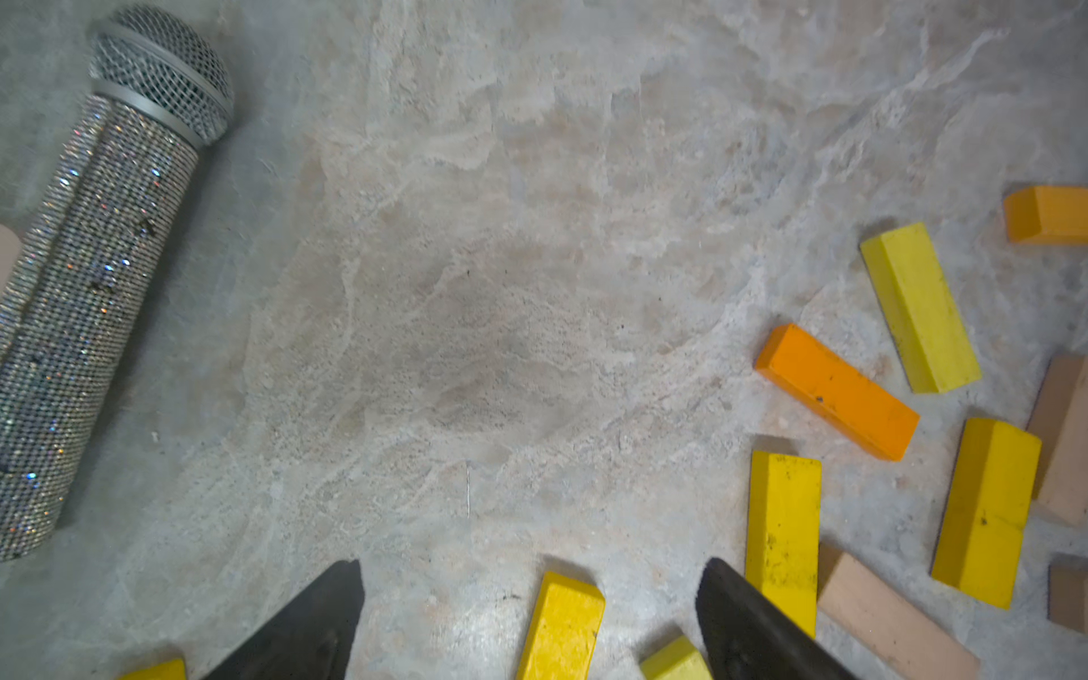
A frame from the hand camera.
the orange block at (799, 364) longest dimension: 9 centimeters
the orange block at (799, 364) measured width: 3 centimeters
depth of the orange block at (799, 364): 20 centimeters
